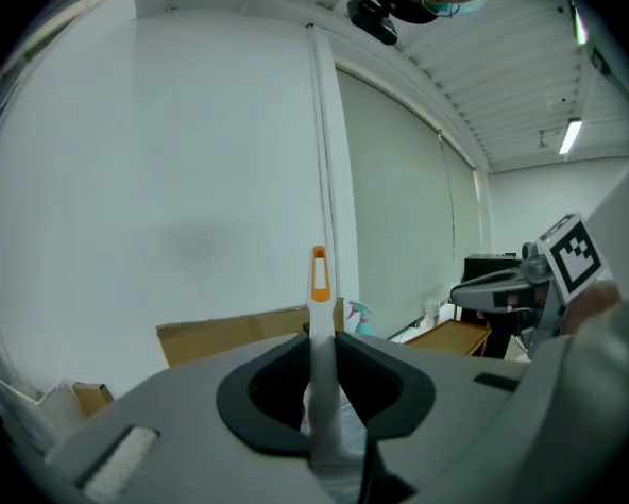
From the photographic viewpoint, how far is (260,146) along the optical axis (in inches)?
18.26

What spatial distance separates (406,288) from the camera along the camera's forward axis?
1.08 metres

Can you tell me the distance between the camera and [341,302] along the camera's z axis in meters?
0.55

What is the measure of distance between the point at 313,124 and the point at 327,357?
737 mm

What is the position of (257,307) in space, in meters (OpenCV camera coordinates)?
(-0.174, 0.170, 0.459)

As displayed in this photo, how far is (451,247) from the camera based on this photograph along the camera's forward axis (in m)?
1.49

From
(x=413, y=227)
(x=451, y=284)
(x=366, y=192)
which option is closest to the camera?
(x=366, y=192)

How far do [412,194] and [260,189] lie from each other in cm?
116.9

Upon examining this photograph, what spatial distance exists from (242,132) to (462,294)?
67.9 centimetres

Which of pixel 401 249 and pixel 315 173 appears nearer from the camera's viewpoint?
pixel 315 173

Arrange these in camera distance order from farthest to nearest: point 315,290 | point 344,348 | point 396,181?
point 396,181
point 315,290
point 344,348

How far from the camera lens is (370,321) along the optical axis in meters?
0.49

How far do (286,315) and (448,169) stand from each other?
2432 mm

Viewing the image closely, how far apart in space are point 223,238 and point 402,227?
1077mm

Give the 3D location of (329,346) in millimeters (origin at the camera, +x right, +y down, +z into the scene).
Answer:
(10, 64, 99)

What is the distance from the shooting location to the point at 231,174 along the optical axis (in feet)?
1.40

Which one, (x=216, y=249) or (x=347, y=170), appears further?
(x=347, y=170)

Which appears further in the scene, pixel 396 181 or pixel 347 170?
pixel 396 181

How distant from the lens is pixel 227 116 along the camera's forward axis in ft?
1.34

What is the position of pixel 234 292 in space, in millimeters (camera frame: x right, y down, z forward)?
(-234, 119, 433)

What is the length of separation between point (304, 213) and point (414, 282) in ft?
3.57

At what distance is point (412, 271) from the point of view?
111.2 cm

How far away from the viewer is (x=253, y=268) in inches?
18.06
